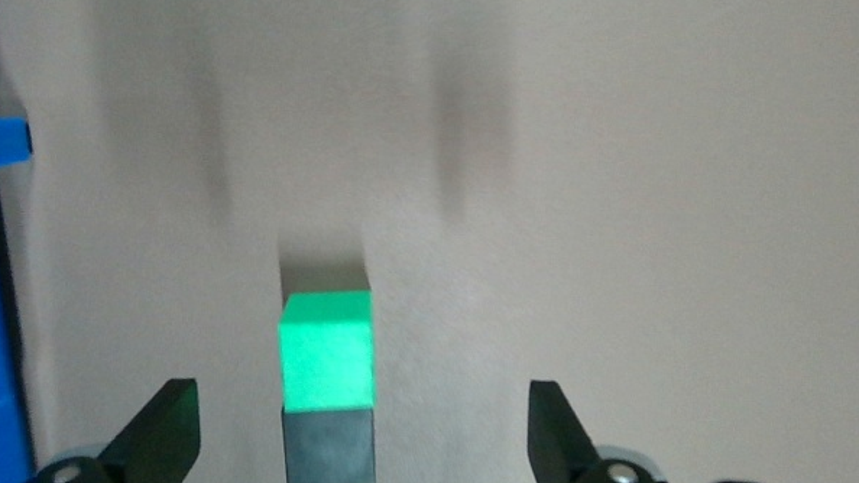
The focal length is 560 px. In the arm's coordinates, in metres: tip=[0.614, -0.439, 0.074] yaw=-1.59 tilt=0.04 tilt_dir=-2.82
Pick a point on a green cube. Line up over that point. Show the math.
Green cube: at (327, 327)
Where the gripper would land: (369, 372)
Gap right in the picture ≈ -0.014 m
Gap up in the picture ≈ 0.017 m
Picture right, in the arm's axes = (cos(yaw), sin(yaw)) = (cos(-1.59), sin(-1.59)) = (-0.019, -1.000)
Picture up, in the arm's axes = (-sin(yaw), cos(yaw)) = (1.000, -0.019)
Move = gap right · picture right + gap up · picture up = -0.014 · (-0.019, -1.000) + 0.017 · (1.000, -0.019) = (0.017, 0.014) m
Goal = tip + move = (0.614, -0.439) + (0.017, 0.014) = (0.631, -0.425) m
Distance to move = √(0.017² + 0.014²) = 0.022 m
Lined up to begin with (within 0.02 m)? 0.022 ≥ 0.02, so no
